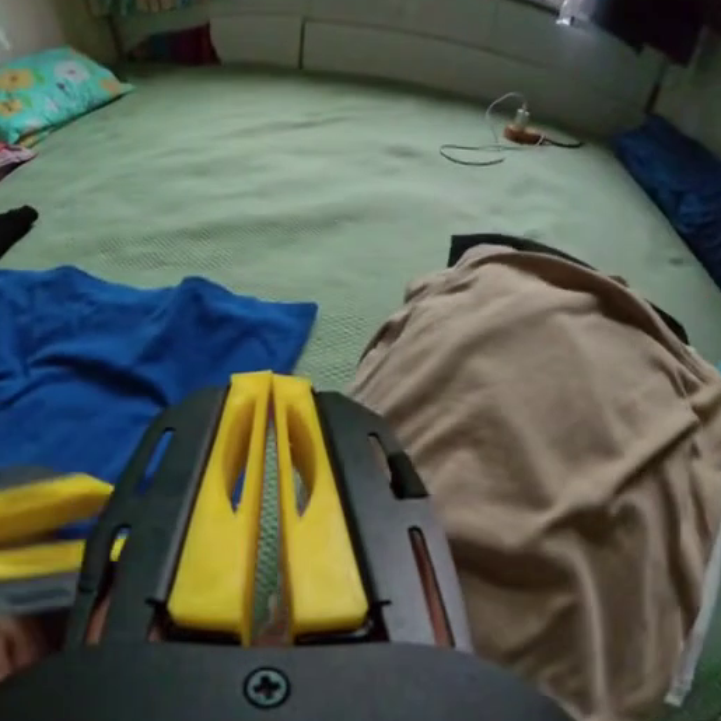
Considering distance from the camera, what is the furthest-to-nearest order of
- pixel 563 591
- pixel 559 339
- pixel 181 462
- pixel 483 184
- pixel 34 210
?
1. pixel 483 184
2. pixel 34 210
3. pixel 559 339
4. pixel 563 591
5. pixel 181 462

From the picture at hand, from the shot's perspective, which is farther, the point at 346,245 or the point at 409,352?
the point at 346,245

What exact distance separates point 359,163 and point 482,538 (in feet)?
2.711

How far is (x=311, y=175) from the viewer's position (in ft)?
2.444

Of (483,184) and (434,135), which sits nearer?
(483,184)

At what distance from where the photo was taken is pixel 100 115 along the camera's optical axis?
97.2cm

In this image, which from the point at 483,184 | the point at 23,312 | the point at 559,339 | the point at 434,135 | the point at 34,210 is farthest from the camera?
the point at 434,135

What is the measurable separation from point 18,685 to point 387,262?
0.592 metres

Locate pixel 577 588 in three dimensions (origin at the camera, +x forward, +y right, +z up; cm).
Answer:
(18.0, 12.7, -12.0)

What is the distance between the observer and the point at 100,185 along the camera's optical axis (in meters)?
0.657

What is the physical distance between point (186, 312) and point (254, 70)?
1.499 m

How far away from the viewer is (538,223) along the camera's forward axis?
2.508 ft

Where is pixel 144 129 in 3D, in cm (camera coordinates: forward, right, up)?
(87.3, -56.2, 66.0)

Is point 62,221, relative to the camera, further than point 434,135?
No

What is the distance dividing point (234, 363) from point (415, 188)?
55.5cm

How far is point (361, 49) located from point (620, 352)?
1.694 meters

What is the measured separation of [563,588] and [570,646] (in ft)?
0.119

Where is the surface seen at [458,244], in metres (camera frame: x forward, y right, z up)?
(0.467, 0.122, 0.141)

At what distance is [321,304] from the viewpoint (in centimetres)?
50.7

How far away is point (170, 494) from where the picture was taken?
0.070m

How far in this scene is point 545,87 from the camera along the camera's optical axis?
4.410 ft

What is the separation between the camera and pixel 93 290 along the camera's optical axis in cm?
46.6

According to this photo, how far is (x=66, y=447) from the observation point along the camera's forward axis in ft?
1.069
